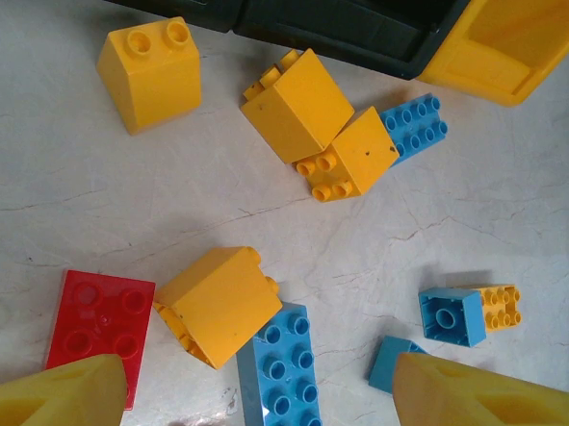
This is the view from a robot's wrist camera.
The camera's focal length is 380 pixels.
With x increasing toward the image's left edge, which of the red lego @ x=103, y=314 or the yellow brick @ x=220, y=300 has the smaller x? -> the yellow brick
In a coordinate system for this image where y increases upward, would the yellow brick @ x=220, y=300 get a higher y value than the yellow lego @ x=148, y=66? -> no
